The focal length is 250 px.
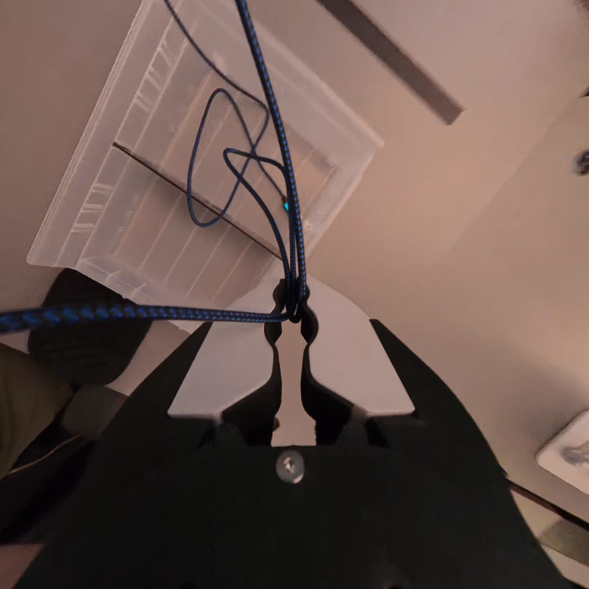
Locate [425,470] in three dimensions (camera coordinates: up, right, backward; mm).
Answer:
(-35, 26, -50)

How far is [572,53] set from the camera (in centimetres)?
30.3

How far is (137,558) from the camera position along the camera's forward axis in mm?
39

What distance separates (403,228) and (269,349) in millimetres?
333

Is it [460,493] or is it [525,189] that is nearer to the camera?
[460,493]

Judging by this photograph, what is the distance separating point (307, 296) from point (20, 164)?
408 mm

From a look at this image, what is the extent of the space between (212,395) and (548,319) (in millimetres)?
609

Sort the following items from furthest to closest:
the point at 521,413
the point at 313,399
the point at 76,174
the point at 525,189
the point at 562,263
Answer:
the point at 521,413
the point at 562,263
the point at 525,189
the point at 76,174
the point at 313,399

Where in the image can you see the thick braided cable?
(95,313)

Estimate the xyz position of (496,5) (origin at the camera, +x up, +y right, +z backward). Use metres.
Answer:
(0.331, 0.231, -0.283)

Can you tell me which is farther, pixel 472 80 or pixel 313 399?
pixel 472 80

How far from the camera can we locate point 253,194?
0.30 meters

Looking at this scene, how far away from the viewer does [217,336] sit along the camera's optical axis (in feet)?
0.29

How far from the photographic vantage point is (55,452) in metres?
0.55

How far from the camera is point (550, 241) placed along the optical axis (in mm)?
401

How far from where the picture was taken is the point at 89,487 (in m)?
0.05

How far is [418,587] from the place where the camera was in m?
0.04

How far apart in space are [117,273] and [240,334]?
29.6 centimetres
